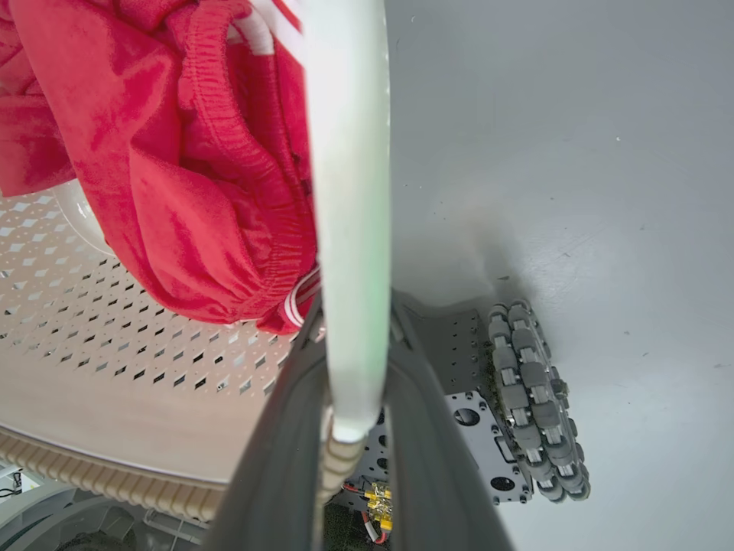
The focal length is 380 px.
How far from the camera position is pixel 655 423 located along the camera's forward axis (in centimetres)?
27.4

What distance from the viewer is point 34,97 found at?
215mm

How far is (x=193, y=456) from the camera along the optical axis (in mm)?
146

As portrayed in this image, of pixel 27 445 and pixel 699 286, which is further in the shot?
pixel 699 286

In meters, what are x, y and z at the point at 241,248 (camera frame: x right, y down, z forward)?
(-0.061, -0.014, 0.181)

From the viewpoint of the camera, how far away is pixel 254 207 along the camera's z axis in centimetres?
19.3

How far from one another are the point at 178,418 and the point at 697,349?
299mm

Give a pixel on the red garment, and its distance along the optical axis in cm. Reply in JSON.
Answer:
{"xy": [168, 152], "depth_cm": 18.8}

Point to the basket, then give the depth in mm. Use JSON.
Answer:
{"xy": [14, 306], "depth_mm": 224}

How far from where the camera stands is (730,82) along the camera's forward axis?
0.18m

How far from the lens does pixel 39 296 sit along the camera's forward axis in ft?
0.77

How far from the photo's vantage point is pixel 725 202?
19.9 cm

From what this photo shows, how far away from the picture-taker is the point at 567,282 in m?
0.24

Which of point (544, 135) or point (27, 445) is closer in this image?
point (27, 445)

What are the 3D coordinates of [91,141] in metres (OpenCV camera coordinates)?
(-0.158, -0.077, 0.205)

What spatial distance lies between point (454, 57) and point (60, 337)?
0.888 ft

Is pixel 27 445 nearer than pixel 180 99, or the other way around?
pixel 27 445

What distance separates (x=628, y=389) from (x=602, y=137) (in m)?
0.17

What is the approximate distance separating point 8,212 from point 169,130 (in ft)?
0.54
